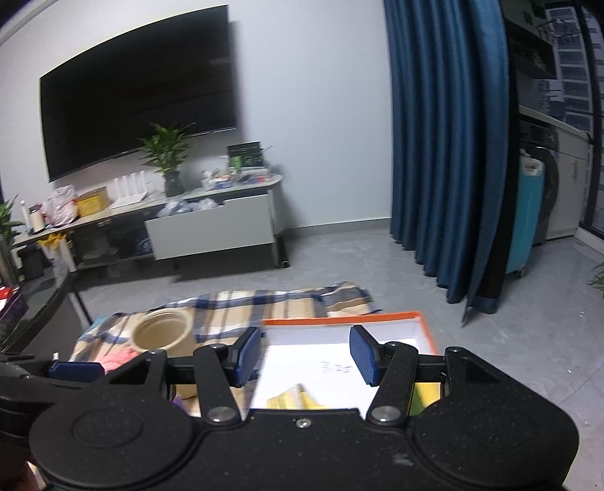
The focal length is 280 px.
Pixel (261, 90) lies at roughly 136 cm from the camera.
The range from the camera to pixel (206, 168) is 151 cm.
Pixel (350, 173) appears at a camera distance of 165 cm.
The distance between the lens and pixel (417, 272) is 133 cm.
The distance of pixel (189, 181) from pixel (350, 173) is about 98 cm.
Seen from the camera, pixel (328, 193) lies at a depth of 170 cm.
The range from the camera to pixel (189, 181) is 152 cm.
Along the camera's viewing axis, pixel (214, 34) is 110 cm out.
